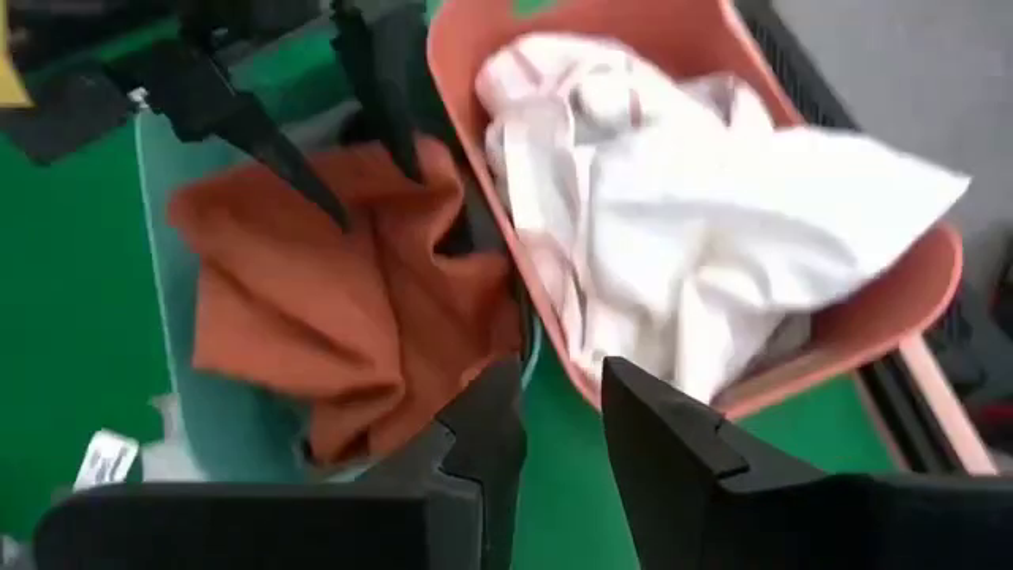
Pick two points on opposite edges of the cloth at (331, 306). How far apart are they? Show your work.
True size ~ 15.2 cm
Endpoints: (196, 329), (508, 277)
Apparent size = sqrt((508 - 196)**2 + (329 - 277)**2) = 316 px
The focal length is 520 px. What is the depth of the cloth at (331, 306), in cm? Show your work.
Distance from the camera = focal length * true size / apparent size = 520 * 15.2 / 316 = 25.0 cm
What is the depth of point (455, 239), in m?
0.283
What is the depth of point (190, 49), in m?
0.170
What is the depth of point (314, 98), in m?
0.313
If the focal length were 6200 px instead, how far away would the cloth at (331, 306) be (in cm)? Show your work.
Distance from the camera = focal length * true size / apparent size = 6200 * 15.2 / 316 = 298.2 cm
